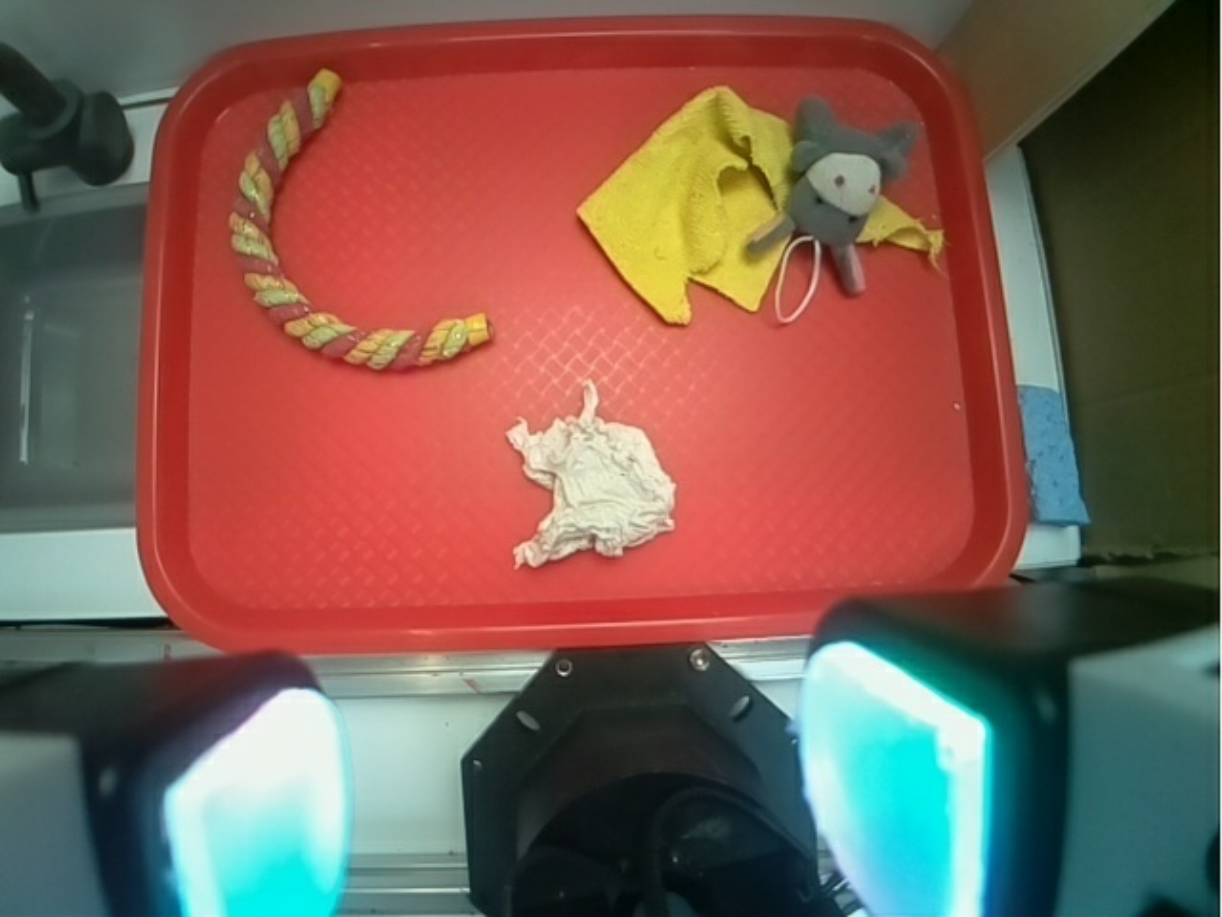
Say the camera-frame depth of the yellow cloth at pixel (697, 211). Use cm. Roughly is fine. 29 cm
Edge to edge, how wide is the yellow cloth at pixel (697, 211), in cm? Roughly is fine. 10 cm
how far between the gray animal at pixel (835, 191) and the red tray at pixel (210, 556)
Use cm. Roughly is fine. 33 cm
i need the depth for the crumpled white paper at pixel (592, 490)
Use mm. 276 mm
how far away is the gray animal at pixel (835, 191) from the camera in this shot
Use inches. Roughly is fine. 11 in
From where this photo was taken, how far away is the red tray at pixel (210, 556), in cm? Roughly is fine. 29 cm
